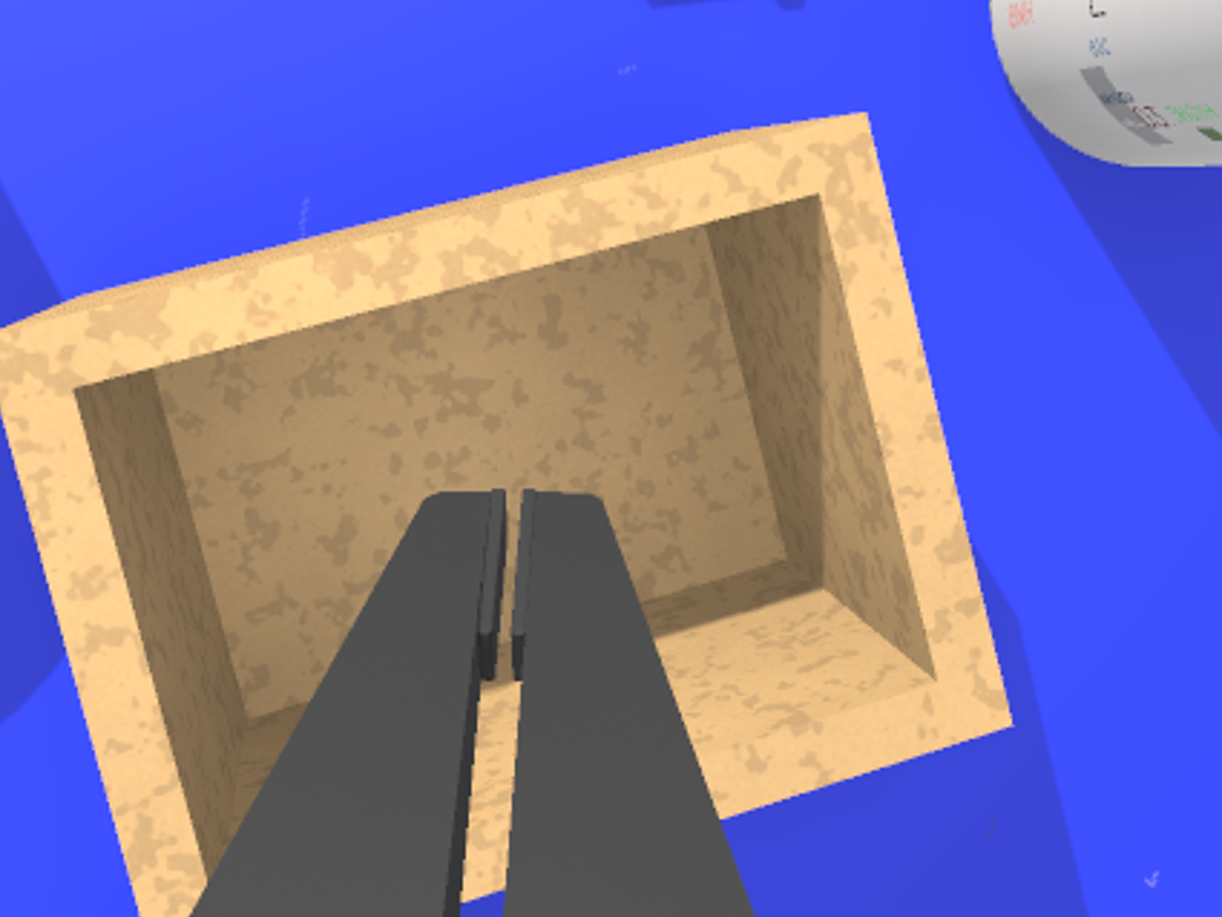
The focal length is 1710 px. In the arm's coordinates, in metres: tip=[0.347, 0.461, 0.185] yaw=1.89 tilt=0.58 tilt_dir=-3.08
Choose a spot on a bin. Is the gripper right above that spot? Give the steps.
Bin: pixel (544, 378)
Where the gripper would land: (443, 381)
Error right in the picture ≈ 0.015 m
Error up in the picture ≈ 0.000 m
Picture right, in the arm's axes = (cos(yaw), sin(yaw)) = (cos(1.89), sin(1.89)) = (-0.314, 0.949)
Picture up, in the arm's axes = (-sin(yaw), cos(yaw)) = (-0.949, -0.314)
Move = error right × picture right + error up × picture up = 0.015 × (-0.314, 0.949) + 0.000 × (-0.949, -0.314) = (-0.005, 0.014) m
Target = tip + move = (0.347, 0.461) + (-0.005, 0.014) = (0.342, 0.475) m
Length of the move = √((-0.005)² + 0.014²) = 0.015 m
Lined up (within 0.02 m)? 0.015 < 0.02, so yes
